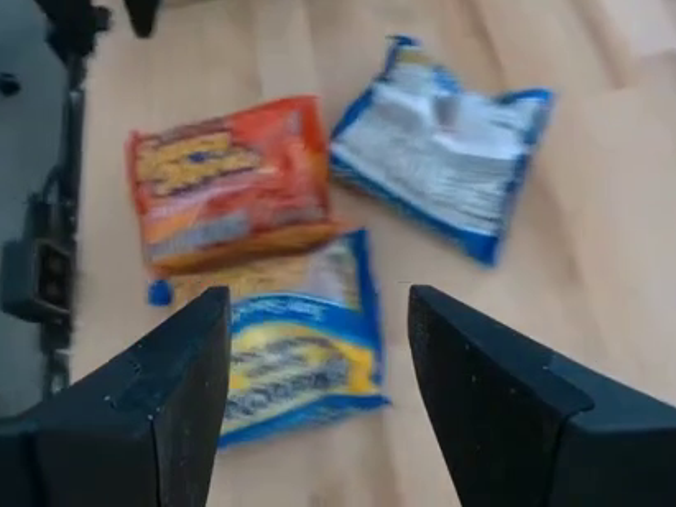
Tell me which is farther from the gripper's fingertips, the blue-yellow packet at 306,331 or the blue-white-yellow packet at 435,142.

The blue-white-yellow packet

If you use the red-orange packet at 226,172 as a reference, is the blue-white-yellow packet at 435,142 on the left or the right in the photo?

Right

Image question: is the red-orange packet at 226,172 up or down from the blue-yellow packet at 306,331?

Up

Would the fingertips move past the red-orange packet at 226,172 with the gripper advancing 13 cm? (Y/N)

N

